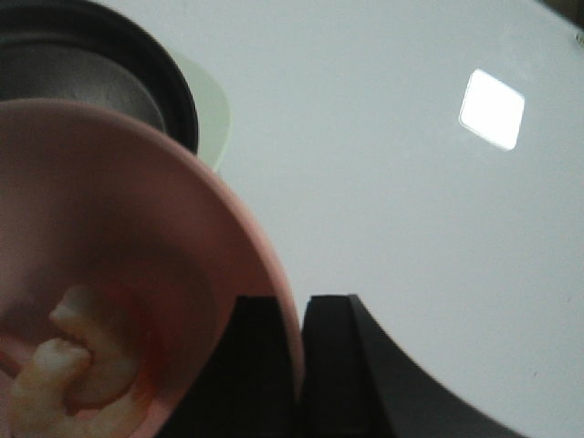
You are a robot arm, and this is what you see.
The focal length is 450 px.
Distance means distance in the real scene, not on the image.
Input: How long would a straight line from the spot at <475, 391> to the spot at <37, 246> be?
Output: 36.4 centimeters.
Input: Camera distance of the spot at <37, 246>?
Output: 15.3 centimeters.
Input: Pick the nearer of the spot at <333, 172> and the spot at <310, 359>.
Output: The spot at <310, 359>.
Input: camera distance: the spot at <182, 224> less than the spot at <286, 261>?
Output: Yes.
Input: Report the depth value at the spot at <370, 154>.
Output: 42.0 centimeters.
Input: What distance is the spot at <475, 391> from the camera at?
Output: 38.4 centimeters.
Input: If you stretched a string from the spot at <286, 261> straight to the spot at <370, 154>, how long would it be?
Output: 13.5 centimeters.
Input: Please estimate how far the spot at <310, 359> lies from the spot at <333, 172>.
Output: 31.8 centimeters.
